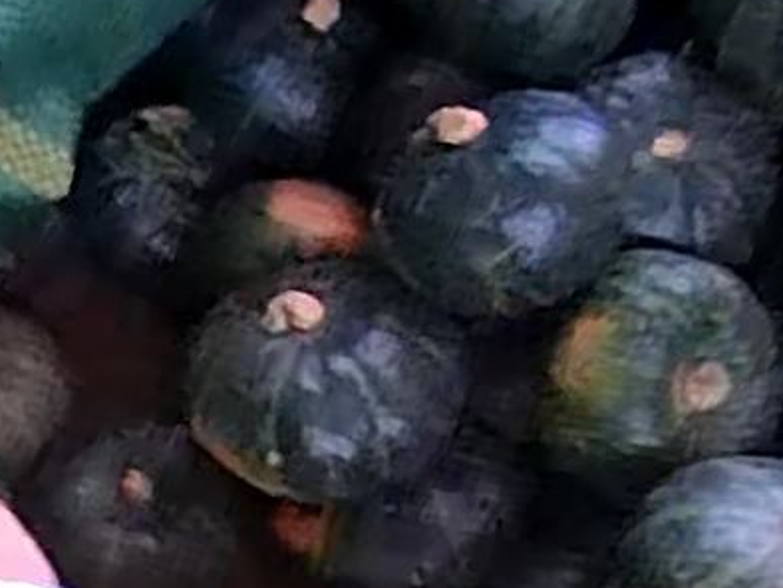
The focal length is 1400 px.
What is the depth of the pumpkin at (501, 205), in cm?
44.9
